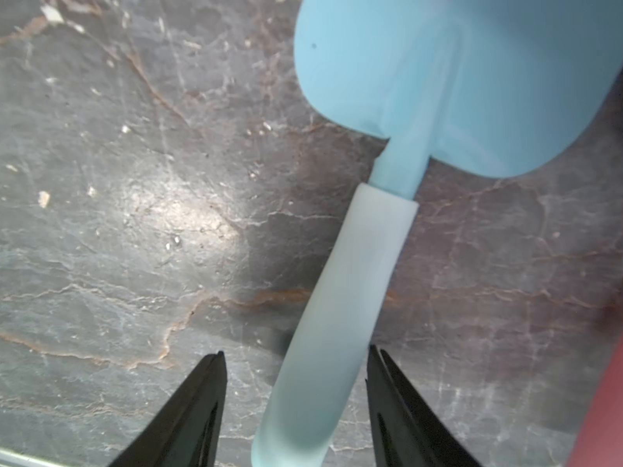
Camera distance of the surface at (x=206, y=367), in cm? Round it. Say it as you would aloud.
Nine centimetres.
Is the surface at (x=133, y=367) nearer the camera than the surface at (x=260, y=21), or is it the reverse?
The surface at (x=260, y=21).
distance camera the surface at (x=49, y=59)
(Unit: cm) Round it. Say it as you would aloud.
Seven centimetres.
the depth at the surface at (x=201, y=230), in cm? Round it. Say it as you would aloud.
Nine centimetres.
From the camera, how far is the surface at (x=418, y=192), in cm? Round it. Say it as you would aloud.
Eight centimetres.
I'd like the distance from the camera to the surface at (x=182, y=404). (Unit: cm) Round it. Say it as you would aloud.
Seven centimetres.
I want to know how far the surface at (x=260, y=21) is from the surface at (x=133, y=367). (Unit: cm) Round it. Say it as you would aloud.
Fourteen centimetres.
